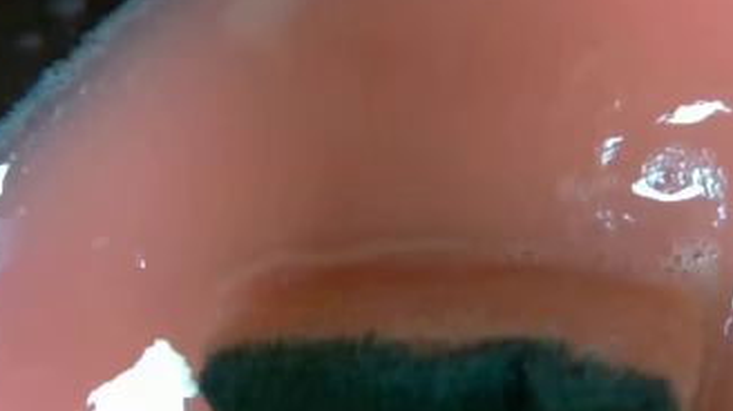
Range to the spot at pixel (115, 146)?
Close to 0.09m.

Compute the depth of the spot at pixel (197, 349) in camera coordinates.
Roughly 0.09m from the viewpoint.

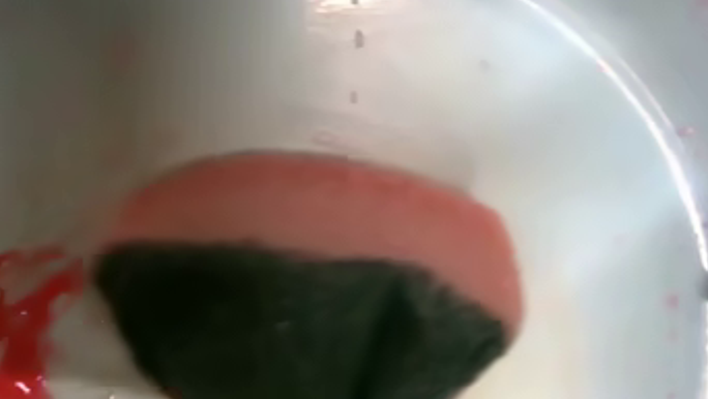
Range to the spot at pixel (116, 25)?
Close to 0.09m.

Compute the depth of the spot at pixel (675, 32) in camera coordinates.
Roughly 0.09m from the viewpoint.

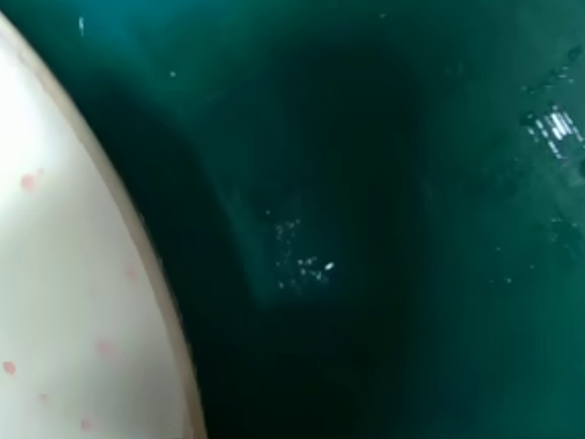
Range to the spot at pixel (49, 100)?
Close to 0.09m.

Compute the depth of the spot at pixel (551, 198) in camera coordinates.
Roughly 0.09m from the viewpoint.

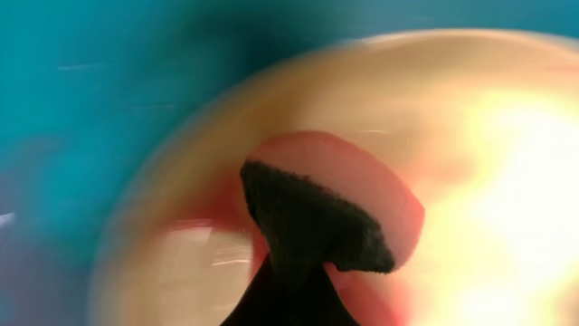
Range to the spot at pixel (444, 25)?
Close to 0.08m.

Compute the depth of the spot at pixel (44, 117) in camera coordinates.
Roughly 0.09m from the viewpoint.

